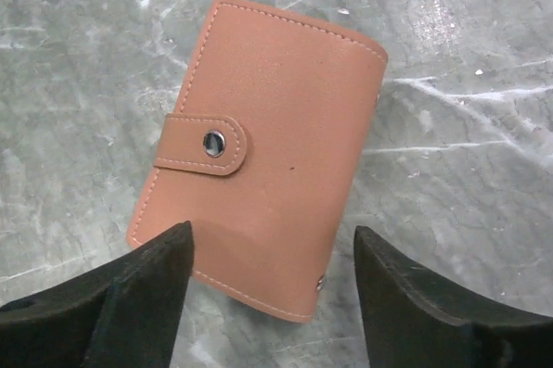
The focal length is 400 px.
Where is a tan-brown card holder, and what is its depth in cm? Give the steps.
Position in the image: (280, 89)
Edges: (215, 287), (306, 16)
Apparent span = sqrt((306 - 215)**2 + (287 - 16)**2) = 286 px
Actual span ~ 10.4 cm
Depth = focal length * actual span / apparent span = 400 * 10.4 / 286 = 14.5 cm
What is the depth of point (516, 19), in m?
0.165
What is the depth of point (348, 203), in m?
0.169
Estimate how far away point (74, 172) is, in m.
0.188
